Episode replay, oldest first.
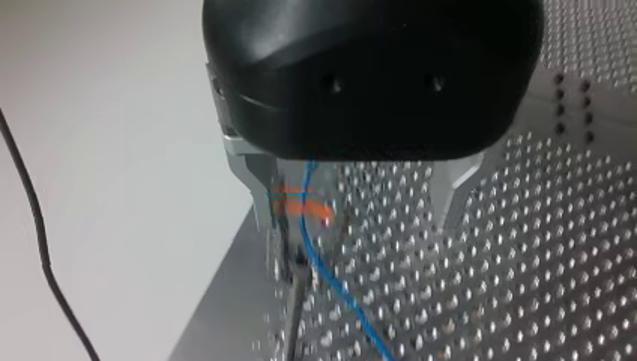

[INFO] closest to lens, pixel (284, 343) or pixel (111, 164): pixel (284, 343)
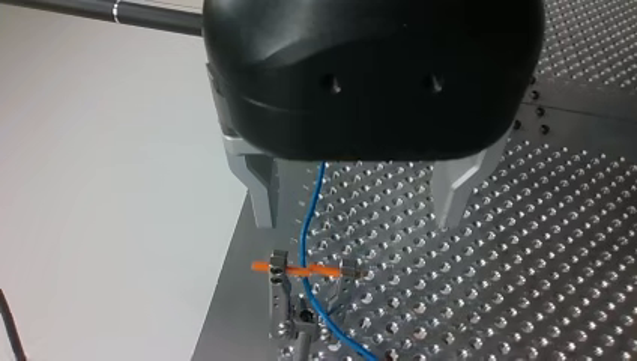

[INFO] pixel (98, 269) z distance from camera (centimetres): 35.0
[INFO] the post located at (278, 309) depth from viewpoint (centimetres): 18.9
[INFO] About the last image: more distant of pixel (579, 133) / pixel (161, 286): pixel (579, 133)
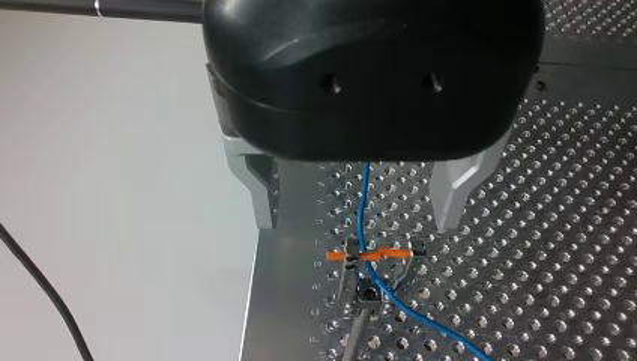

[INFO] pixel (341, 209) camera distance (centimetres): 39.2
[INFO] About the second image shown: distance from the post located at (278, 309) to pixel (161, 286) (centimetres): 18.8
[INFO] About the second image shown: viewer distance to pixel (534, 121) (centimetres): 50.1
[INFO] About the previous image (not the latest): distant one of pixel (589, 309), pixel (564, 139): pixel (564, 139)
